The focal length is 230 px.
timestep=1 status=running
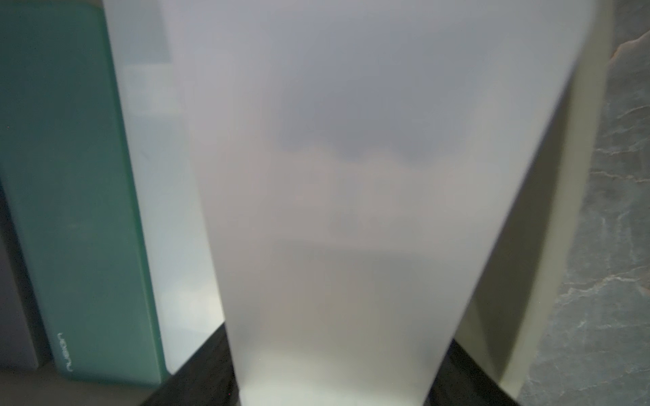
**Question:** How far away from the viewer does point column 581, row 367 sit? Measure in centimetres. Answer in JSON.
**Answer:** {"result_cm": 15.2}

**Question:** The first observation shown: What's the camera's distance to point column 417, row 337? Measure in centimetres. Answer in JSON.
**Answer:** {"result_cm": 5.9}

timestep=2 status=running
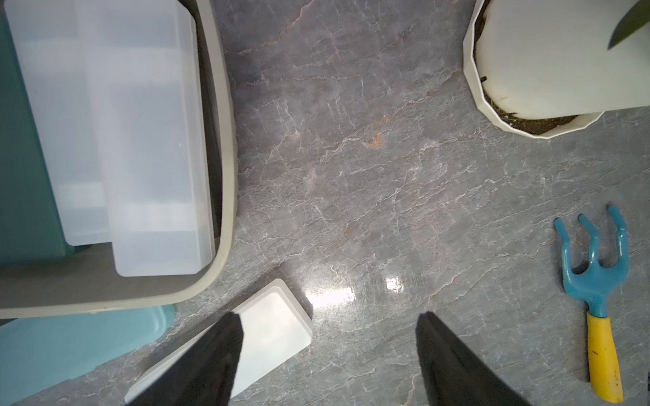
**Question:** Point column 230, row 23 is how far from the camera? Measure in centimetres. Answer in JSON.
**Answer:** {"result_cm": 21.3}

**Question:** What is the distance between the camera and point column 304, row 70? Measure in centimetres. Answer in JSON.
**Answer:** {"result_cm": 22.3}

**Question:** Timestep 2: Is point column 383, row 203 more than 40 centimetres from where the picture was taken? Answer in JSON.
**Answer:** {"result": false}

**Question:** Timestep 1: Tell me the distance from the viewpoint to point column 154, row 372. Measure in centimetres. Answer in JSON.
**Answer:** {"result_cm": 13.2}

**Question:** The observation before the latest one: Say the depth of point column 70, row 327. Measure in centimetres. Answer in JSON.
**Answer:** {"result_cm": 12.7}

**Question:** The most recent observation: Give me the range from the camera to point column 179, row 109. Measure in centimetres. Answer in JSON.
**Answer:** {"result_cm": 16.6}

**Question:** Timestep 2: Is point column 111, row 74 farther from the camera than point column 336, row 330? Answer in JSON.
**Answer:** {"result": false}

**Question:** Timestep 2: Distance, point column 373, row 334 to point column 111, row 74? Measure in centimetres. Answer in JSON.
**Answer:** {"result_cm": 32.8}

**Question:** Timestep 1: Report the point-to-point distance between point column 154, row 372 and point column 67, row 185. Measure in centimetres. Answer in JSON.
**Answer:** {"result_cm": 10.5}

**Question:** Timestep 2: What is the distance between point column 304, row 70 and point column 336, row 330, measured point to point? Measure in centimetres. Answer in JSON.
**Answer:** {"result_cm": 26.4}

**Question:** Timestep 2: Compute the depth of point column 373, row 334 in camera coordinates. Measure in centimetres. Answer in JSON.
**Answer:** {"result_cm": 26.5}

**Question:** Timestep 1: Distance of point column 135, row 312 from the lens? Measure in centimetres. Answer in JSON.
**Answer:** {"result_cm": 12.9}

